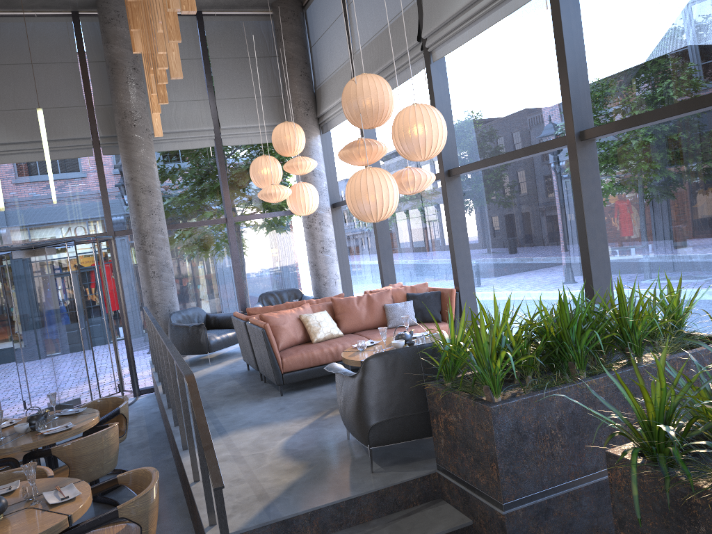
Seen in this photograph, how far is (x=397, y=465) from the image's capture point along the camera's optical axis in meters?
3.91

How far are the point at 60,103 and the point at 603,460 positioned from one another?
8855 mm

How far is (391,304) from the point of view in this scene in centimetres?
689

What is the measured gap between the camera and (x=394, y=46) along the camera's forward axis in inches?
288

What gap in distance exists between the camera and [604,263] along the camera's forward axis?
193 inches

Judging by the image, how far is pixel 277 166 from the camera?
8713 millimetres

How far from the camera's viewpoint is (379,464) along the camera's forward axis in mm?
3975

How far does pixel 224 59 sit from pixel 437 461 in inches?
323

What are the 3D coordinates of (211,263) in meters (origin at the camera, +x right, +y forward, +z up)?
(-2.37, 10.14, 0.05)

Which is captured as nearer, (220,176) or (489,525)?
(489,525)

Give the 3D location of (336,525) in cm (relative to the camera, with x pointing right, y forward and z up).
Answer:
(-11, 353, -148)

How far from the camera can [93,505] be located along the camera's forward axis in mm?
5392

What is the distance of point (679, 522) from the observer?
2068 millimetres

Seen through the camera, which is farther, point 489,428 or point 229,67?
point 229,67

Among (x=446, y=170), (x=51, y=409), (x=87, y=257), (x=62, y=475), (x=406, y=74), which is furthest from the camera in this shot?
(x=87, y=257)

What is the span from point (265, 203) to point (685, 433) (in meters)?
10.1

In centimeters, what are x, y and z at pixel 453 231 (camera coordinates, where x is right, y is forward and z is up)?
(107, 677, 39)

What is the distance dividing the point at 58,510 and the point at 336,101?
7093 millimetres

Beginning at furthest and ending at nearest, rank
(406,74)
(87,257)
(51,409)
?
(87,257) → (51,409) → (406,74)

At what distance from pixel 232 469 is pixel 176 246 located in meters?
6.29

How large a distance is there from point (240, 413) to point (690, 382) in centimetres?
423

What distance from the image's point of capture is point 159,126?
25.2ft
